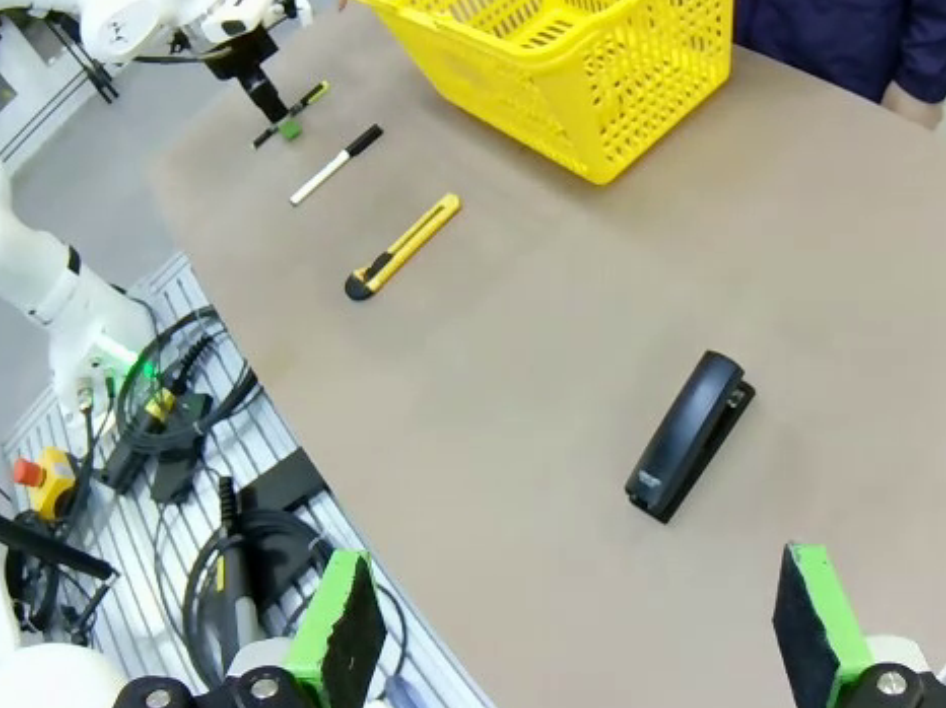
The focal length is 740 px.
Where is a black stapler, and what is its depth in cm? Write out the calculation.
Position in the image: (713, 398)
Edges: (642, 509), (736, 363)
Span in pixels = √((736 − 642)² + (509 − 363)²) = 174 px
Real span ≈ 11.7 cm
Depth = focal length × real span ÷ span in pixels = 740 × 11.7 ÷ 174 = 49.8 cm
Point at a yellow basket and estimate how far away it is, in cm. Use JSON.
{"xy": [559, 1], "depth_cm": 83.5}
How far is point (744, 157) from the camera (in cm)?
65.0
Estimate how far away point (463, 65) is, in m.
0.646
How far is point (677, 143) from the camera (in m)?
0.684
